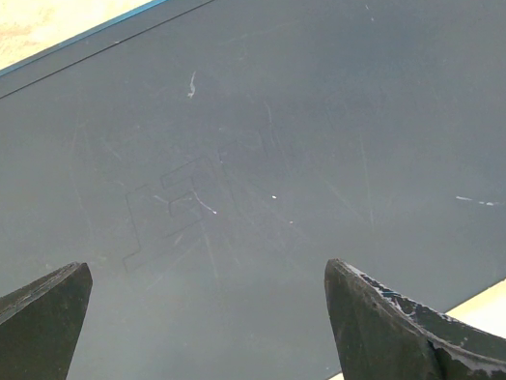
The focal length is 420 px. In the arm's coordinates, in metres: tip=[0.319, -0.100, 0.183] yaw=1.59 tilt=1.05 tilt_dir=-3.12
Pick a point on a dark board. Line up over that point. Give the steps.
Dark board: pixel (338, 109)
Going straight down, the gripper lands at: (215, 278)
Offset right in the picture ≈ 0.085 m
Offset up in the picture ≈ 0.117 m
Picture right, in the arm's axes = (cos(yaw), sin(yaw)) = (cos(1.59), sin(1.59)) = (-0.019, 1.000)
Picture up, in the arm's axes = (-sin(yaw), cos(yaw)) = (-1.000, -0.019)
Move = offset right · picture right + offset up · picture up = 0.085 · (-0.019, 1.000) + 0.117 · (-1.000, -0.019) = (-0.119, 0.083) m
Goal = tip + move = (0.319, -0.100) + (-0.119, 0.083) = (0.200, -0.017) m
Distance to move = √((-0.119)² + 0.083²) = 0.145 m
Already lined up (within 0.02 m)? 0.145 ≥ 0.02, so no
